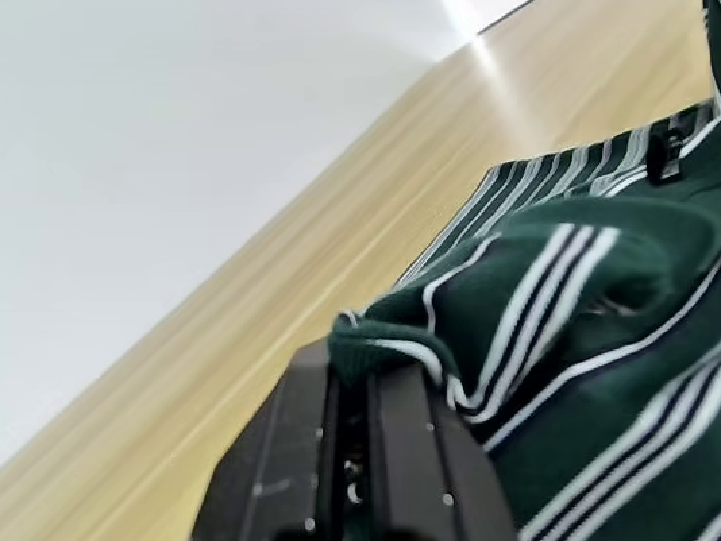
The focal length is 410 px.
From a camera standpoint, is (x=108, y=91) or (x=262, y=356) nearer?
(x=262, y=356)

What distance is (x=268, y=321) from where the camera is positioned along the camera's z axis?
1.258 ft

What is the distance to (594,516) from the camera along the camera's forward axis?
0.370ft

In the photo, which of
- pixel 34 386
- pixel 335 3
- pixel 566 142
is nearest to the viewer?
pixel 566 142

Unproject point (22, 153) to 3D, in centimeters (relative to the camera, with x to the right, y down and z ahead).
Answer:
(-39.3, -13.6, 47.0)

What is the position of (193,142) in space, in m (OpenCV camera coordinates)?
(-0.230, -0.176, 0.566)

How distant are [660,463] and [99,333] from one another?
23.09 inches

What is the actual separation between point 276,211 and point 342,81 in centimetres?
24.2

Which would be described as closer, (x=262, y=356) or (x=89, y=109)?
(x=262, y=356)

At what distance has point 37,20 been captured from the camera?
18.57 inches

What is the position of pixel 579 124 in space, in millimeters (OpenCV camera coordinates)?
(167, -111, 324)

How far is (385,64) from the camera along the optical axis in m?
0.719

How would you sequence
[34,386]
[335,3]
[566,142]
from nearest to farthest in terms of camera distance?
[566,142] < [34,386] < [335,3]

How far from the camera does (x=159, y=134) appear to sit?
0.542m

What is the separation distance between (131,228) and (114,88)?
0.567 feet

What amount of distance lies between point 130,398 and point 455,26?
2.653ft

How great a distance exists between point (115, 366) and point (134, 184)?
0.244 metres

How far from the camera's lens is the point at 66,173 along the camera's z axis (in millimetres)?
492

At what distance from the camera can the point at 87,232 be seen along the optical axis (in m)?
0.505

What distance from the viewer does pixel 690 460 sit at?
0.113 m

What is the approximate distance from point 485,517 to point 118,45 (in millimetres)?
641

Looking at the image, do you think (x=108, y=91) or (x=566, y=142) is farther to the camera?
(x=108, y=91)

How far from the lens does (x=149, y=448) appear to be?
32.8 cm
